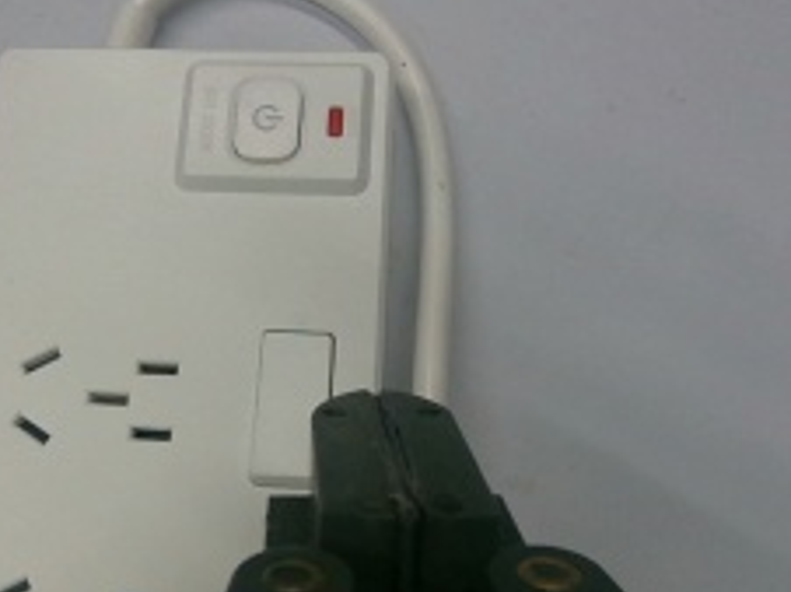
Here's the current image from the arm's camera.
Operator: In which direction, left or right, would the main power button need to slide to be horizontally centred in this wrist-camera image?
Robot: Right
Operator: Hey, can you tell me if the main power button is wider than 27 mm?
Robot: No
